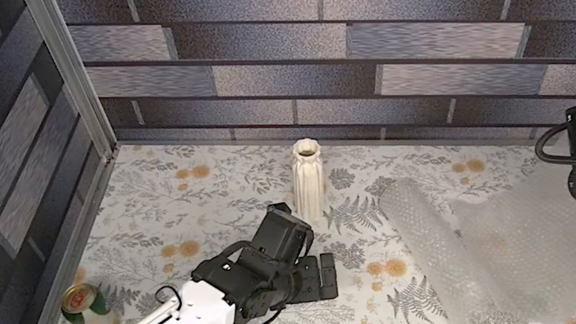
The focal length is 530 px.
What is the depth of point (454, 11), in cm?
103.2
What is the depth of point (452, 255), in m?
0.95
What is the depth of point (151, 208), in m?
1.12
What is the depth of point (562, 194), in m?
1.15
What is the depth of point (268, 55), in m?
1.10
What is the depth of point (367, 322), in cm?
95.4
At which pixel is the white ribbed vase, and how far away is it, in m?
(309, 183), 1.014 m
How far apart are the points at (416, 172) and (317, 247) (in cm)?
29.6
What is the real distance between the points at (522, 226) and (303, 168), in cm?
43.0
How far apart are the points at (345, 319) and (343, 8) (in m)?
0.58
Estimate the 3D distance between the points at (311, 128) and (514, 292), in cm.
59.6
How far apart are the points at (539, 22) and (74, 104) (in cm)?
97.5
